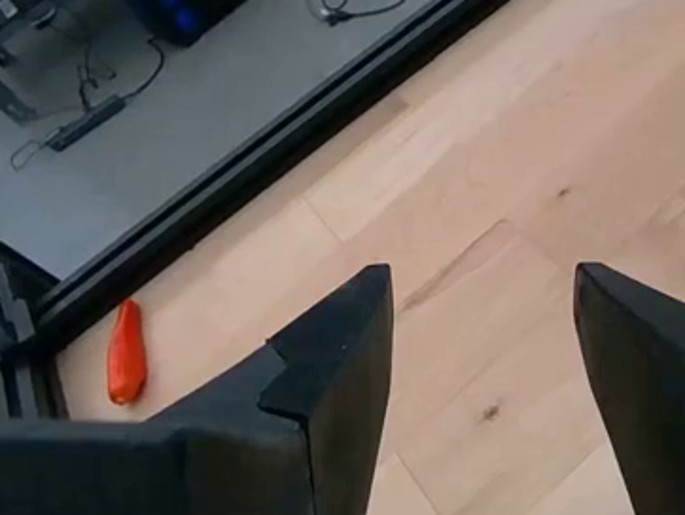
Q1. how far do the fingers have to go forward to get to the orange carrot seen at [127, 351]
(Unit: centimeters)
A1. Measured along the approach axis, the fingertips are short of the orange carrot seen at [127, 351] by 14.3 cm.

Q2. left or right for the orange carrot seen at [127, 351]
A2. To center on the orange carrot seen at [127, 351], the arm must translate left.

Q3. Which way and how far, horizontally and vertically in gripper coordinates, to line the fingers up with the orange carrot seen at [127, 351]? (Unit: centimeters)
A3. The in-plane displacement from the gripper axis to the orange carrot seen at [127, 351] amounts to 14.8 cm to the left and 10.9 cm down.

